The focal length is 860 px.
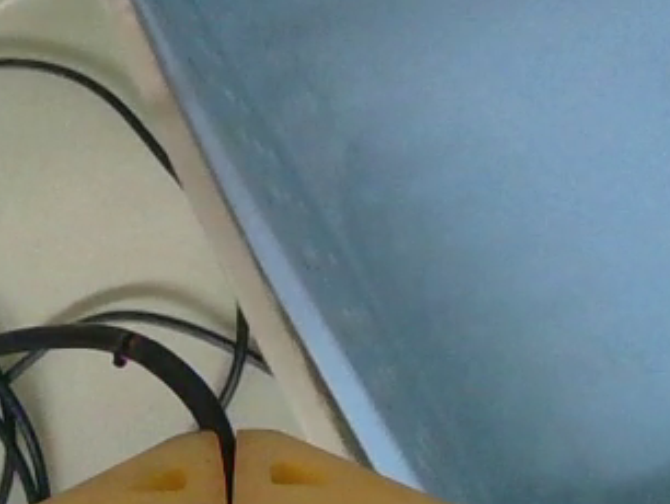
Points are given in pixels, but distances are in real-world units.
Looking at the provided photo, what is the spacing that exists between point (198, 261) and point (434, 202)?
0.065 m

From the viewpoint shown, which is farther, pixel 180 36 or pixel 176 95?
pixel 180 36

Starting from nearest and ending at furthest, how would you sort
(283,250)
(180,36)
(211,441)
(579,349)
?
(211,441), (283,250), (180,36), (579,349)

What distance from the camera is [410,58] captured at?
23.5cm

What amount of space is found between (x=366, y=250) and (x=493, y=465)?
0.062m

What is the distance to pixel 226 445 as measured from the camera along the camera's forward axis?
8.9 centimetres

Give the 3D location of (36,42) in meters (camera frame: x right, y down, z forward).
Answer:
(-0.089, -0.062, 0.241)

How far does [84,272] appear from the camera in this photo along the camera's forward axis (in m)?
0.236

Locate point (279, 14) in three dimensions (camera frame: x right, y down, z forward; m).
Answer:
(-0.016, -0.068, 0.239)

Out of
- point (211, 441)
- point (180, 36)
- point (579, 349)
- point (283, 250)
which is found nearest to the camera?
point (211, 441)

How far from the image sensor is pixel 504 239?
231 millimetres

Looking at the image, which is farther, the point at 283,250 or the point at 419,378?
the point at 419,378

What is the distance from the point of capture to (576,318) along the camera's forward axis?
0.229 m

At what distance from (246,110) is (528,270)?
8.4 centimetres

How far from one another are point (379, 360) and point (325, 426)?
46 mm

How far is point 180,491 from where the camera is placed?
0.079 m

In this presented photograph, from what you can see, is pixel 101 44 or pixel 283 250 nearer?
pixel 283 250

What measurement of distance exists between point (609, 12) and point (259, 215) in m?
0.130

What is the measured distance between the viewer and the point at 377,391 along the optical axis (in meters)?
0.167

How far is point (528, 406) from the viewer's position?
0.228 m

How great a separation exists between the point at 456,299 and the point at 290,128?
0.063m

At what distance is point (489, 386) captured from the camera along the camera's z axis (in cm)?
22.9

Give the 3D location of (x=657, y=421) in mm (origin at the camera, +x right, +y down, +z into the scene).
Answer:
(78, 40, 226)
